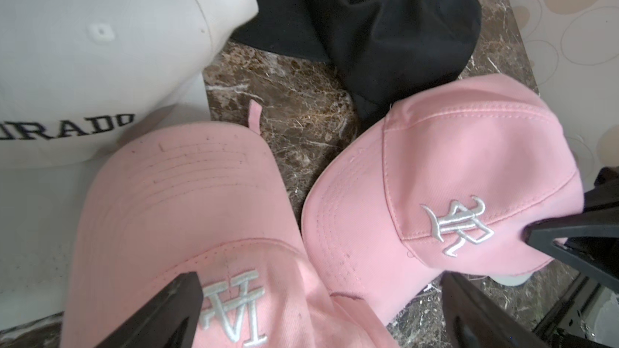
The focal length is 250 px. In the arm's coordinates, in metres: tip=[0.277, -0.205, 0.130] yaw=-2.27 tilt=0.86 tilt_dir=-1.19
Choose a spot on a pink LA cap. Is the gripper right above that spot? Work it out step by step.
Pink LA cap: at (460, 169)
Going straight down, the gripper lands at: (246, 248)
Offset right in the picture ≈ 0.139 m
Offset up in the picture ≈ 0.055 m
Picture right, in the arm's axes = (cos(yaw), sin(yaw)) = (cos(-2.27), sin(-2.27)) = (-0.644, -0.765)
Picture up, in the arm's axes = (-sin(yaw), cos(yaw)) = (0.765, -0.644)
Move = offset right × picture right + offset up × picture up = 0.139 × (-0.644, -0.765) + 0.055 × (0.765, -0.644) = (-0.047, -0.142) m
Target = tip + move = (0.277, -0.205) + (-0.047, -0.142) = (0.230, -0.347) m
Length of the move = √((-0.047)² + (-0.142)²) = 0.150 m
Lined up (within 0.02 m)? 0.150 ≥ 0.02, so no
